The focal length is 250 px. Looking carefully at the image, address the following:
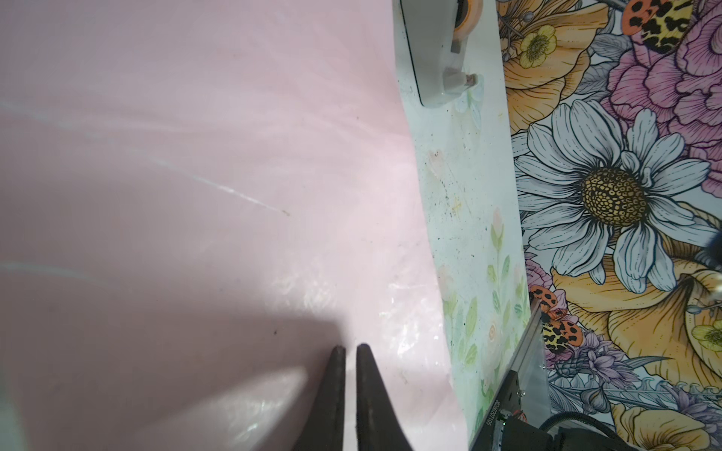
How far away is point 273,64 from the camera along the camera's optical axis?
0.239ft

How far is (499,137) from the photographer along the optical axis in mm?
435

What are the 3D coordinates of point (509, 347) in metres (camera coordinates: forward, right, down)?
(0.435, 0.270, 0.209)

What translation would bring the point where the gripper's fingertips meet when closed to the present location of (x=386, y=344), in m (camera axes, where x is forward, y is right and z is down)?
(0.017, 0.016, 0.001)

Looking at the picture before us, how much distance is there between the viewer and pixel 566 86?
1.514 feet

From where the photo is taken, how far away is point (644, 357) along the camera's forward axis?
479 millimetres

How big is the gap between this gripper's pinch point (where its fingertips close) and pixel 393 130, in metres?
0.09

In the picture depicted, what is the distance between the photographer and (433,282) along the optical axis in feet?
0.43

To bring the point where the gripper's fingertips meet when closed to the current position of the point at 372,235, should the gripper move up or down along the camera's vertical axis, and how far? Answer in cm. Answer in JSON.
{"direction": "up", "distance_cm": 4.4}

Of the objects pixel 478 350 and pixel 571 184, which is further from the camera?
pixel 571 184

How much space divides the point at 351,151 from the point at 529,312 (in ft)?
1.98

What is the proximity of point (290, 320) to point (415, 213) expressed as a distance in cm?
7.5

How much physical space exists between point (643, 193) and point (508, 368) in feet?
1.18

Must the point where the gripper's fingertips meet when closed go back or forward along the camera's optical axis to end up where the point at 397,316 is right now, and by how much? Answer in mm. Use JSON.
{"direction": "forward", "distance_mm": 22}

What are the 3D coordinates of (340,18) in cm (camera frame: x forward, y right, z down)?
(9.5, -0.4, -7.0)

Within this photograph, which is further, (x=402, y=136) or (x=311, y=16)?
(x=402, y=136)

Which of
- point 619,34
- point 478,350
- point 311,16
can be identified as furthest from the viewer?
point 619,34

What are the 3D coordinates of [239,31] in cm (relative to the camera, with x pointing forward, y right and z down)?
(6.6, -2.9, -4.5)

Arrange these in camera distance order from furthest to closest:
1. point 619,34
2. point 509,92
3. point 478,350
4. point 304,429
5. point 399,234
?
point 509,92
point 619,34
point 478,350
point 399,234
point 304,429

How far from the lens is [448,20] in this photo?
235mm

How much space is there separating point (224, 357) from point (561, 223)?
64.6 centimetres

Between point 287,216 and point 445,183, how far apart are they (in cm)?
26.4

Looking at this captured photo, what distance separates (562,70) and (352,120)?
0.57 m

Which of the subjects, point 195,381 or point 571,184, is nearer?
point 195,381

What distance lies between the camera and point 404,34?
0.26 metres

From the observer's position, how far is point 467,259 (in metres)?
0.34

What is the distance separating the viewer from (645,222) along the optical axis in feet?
1.43
